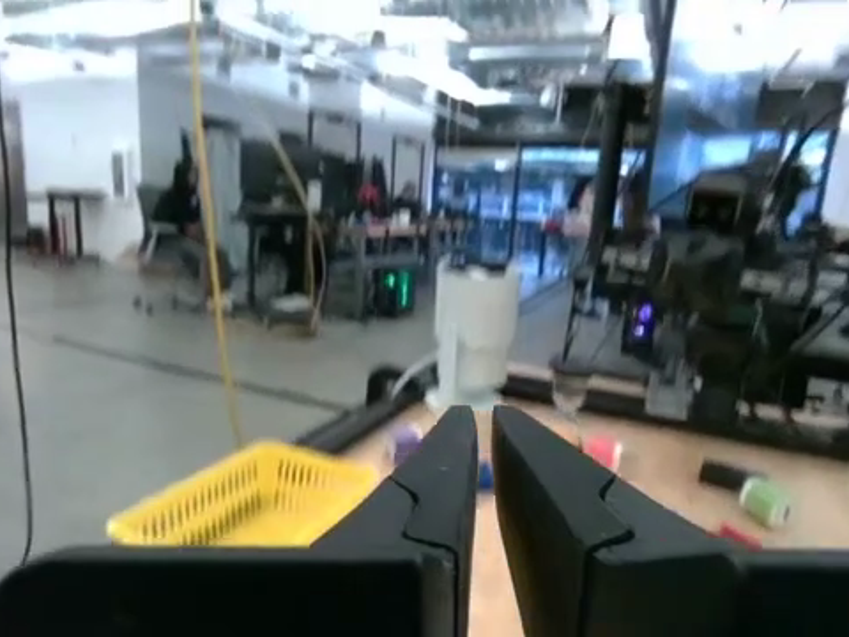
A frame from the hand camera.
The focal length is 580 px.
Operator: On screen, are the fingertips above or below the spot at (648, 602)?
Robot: Above.
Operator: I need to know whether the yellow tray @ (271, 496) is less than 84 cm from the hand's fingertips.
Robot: Yes.
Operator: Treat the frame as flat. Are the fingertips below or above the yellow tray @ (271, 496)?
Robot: Above.
